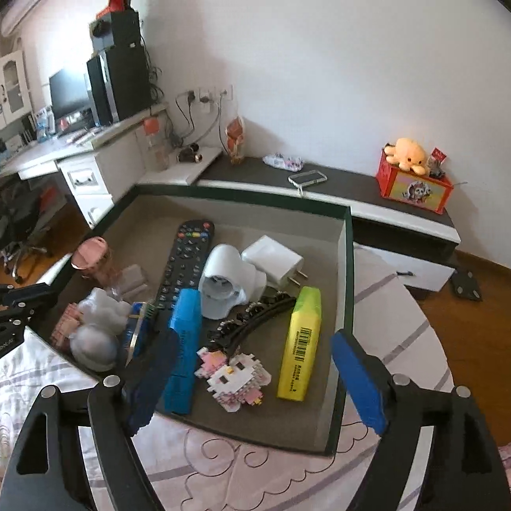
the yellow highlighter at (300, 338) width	1.0 inches.
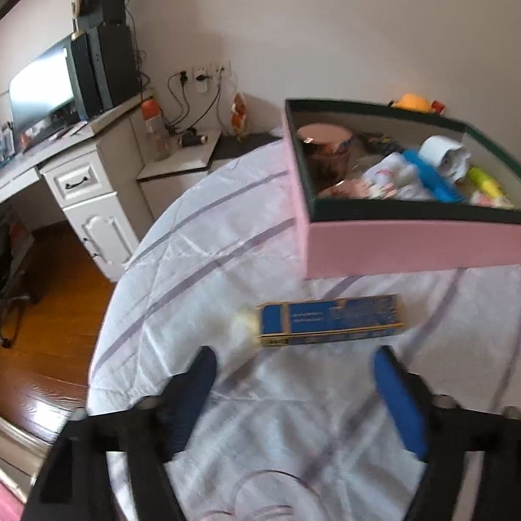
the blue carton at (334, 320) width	0.9 inches.
